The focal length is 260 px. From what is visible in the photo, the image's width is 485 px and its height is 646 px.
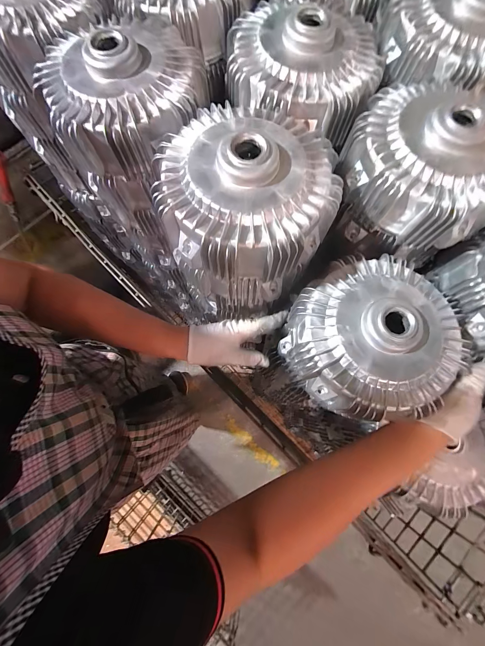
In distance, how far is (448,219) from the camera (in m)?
0.276

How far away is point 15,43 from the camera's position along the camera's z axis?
32.0 centimetres

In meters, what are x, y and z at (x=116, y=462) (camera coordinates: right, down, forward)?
(-0.155, 0.171, 0.321)

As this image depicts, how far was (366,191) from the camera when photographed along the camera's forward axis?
11.82 inches

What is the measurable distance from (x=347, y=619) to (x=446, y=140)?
1.581 m

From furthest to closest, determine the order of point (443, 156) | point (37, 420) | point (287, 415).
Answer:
point (287, 415), point (443, 156), point (37, 420)

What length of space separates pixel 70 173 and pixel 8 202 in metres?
0.263

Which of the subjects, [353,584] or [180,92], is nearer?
[180,92]

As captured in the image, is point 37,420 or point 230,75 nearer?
point 37,420

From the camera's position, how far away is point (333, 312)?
293 millimetres

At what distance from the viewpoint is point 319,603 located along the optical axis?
1093 mm

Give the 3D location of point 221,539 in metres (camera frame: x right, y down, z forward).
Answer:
(-0.022, 0.226, 0.272)

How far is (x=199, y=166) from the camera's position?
0.848ft

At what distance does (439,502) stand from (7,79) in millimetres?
818

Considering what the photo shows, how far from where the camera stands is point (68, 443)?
0.730ft

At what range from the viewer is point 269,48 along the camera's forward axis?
1.021 feet

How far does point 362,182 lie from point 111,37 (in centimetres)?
31.7

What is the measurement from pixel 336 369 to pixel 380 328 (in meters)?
0.062

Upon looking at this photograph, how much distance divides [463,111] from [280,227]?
232 millimetres

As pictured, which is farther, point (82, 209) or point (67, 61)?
point (82, 209)

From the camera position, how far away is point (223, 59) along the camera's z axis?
395 millimetres

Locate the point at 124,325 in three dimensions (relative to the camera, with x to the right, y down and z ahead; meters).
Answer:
(-0.161, 0.003, 0.356)

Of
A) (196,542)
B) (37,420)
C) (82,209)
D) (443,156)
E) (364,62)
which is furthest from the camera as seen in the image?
(82,209)
